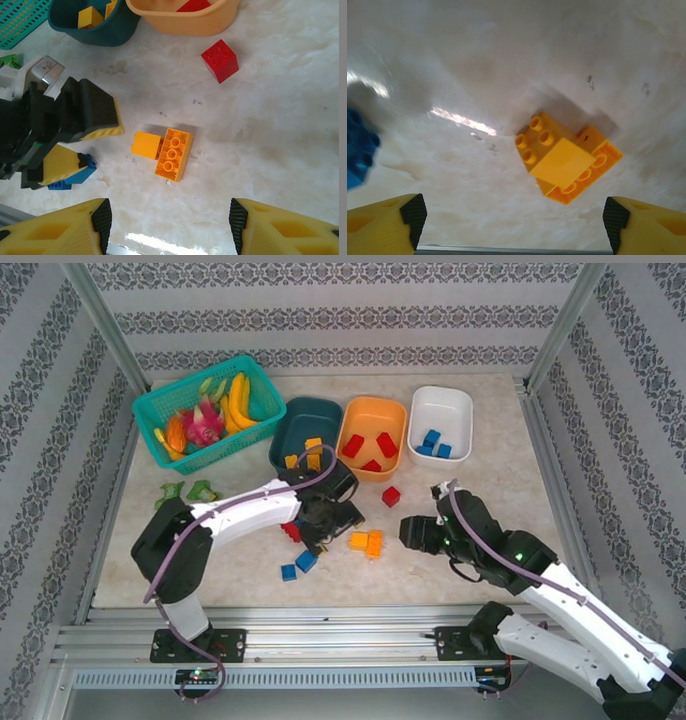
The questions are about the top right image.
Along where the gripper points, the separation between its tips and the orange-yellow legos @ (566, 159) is four centimetres.
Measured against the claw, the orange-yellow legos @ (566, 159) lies right.
